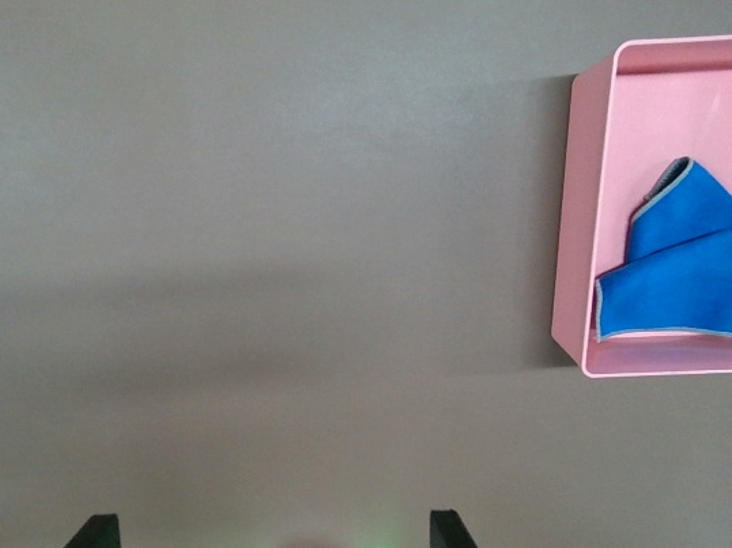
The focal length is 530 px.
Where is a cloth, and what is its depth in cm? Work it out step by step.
Pixel: (679, 282)
Edge pixels: (670, 166), (670, 329)
Size in pixels = 329 − 166 = 163 px
Actual size ≈ 18.7 cm
Distance from the camera = focal length × actual size ÷ size in pixels = 530 × 18.7 ÷ 163 = 60.8 cm
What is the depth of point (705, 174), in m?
0.567
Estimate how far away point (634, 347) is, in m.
0.611
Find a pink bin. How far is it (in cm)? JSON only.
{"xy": [664, 101], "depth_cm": 56.3}
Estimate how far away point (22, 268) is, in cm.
63.4
